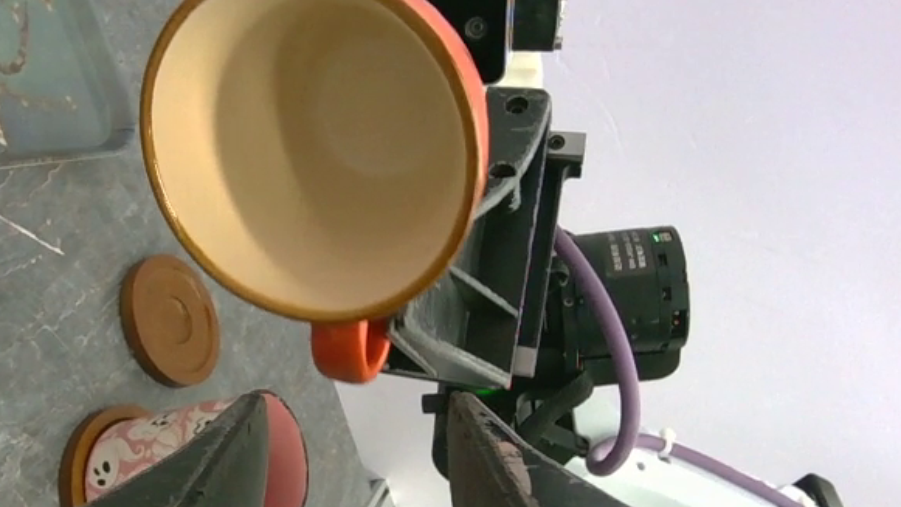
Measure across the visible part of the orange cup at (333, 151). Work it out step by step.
Real size ≈ 6.2 cm
Edges: (174, 14), (454, 255)
Apparent size = √((454 − 174)² + (255 − 14)²) = 369 px
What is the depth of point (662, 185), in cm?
68.1
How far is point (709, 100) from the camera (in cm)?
64.9
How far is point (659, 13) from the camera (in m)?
0.642
